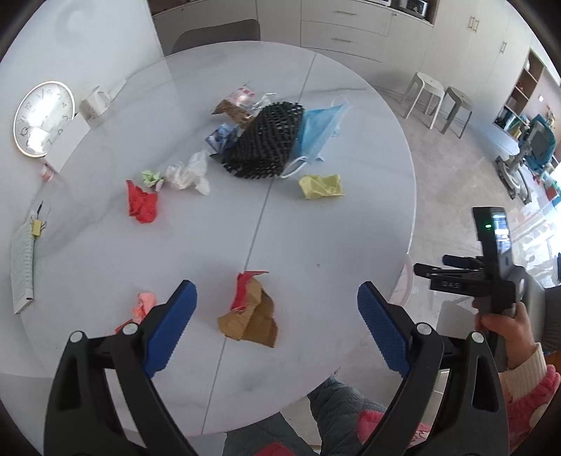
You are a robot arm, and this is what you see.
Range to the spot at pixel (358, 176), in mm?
323 millimetres.
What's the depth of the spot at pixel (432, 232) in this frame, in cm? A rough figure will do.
107 centimetres.
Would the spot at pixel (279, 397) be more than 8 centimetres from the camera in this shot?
Yep.
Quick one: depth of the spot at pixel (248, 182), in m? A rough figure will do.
0.32 metres.
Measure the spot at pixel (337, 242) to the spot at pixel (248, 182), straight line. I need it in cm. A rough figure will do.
16 centimetres.
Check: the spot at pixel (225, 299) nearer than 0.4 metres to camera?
Yep.
